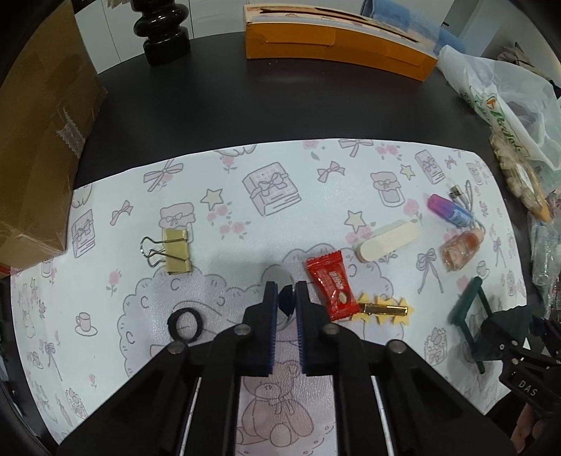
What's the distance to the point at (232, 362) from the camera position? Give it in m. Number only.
0.06
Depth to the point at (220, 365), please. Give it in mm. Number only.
60
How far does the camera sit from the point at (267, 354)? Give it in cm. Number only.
7
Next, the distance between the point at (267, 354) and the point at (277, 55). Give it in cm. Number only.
34
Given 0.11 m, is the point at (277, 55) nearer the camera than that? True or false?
False.
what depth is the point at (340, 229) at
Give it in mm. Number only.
165
